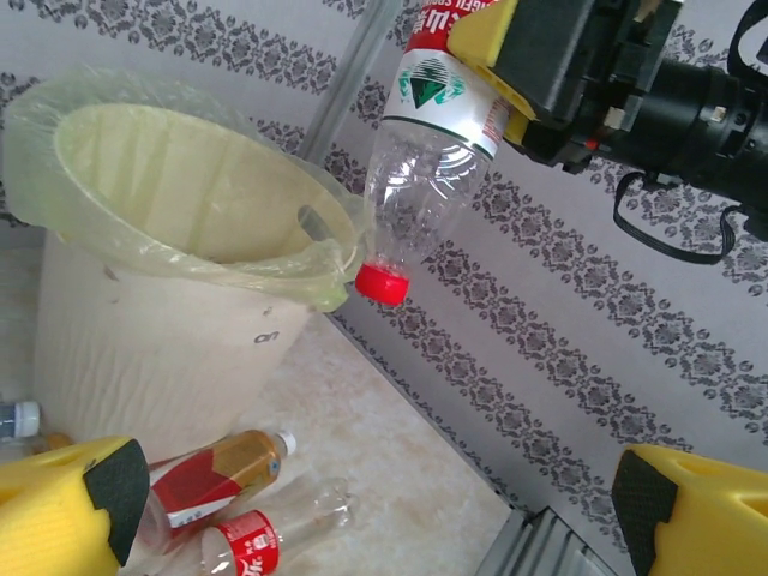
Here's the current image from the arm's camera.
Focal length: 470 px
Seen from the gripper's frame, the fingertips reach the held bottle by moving 0.027 metres to the right, 0.011 metres up and 0.199 metres forward.
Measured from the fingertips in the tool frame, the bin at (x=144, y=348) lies 0.179 metres to the left, 0.124 metres down and 0.232 metres forward.
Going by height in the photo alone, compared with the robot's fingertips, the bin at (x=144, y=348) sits higher.
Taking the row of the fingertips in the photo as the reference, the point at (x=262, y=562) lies below it.
